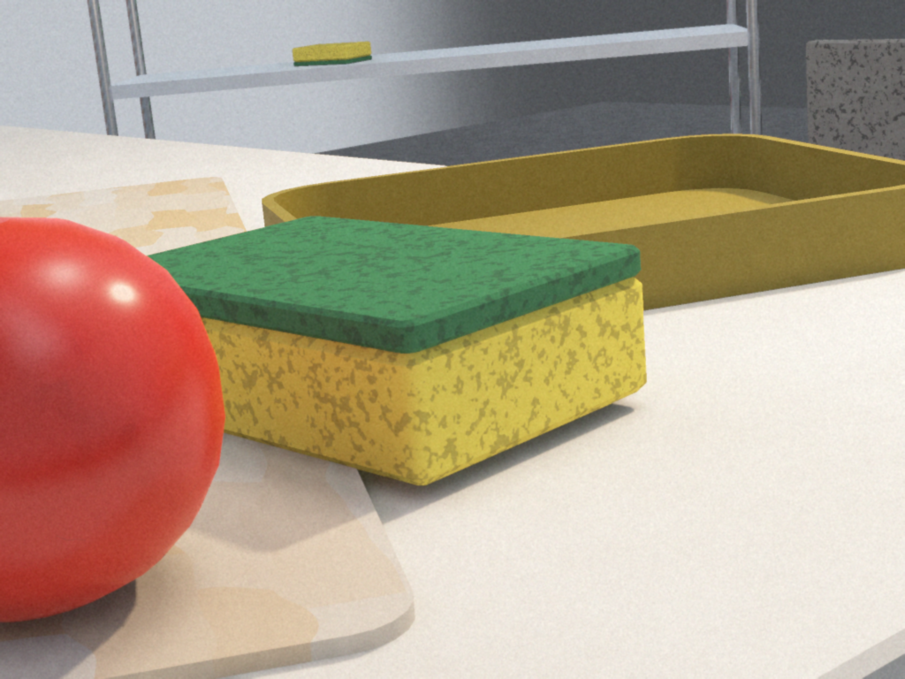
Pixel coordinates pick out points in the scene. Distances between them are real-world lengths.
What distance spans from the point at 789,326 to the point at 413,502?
132 millimetres

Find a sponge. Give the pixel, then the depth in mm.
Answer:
(412, 338), 248 mm

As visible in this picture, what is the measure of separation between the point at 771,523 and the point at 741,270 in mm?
157

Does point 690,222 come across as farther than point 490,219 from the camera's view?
No

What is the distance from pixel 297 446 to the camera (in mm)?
276

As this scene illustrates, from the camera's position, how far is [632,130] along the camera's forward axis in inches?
218.81

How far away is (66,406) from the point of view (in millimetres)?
190

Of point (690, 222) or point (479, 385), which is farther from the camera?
point (690, 222)

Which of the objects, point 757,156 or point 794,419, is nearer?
point 794,419

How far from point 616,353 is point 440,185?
0.227 metres

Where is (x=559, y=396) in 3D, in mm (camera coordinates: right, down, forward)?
(21, 11, 278)

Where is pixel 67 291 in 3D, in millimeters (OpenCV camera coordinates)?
(-52, -7, 196)

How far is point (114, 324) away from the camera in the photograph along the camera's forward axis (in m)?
0.197

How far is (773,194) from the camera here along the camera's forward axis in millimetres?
507

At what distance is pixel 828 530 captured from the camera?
22.9cm

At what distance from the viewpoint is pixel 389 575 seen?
22.0 cm

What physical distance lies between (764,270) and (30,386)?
0.241m

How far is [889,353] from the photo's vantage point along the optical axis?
0.320 metres
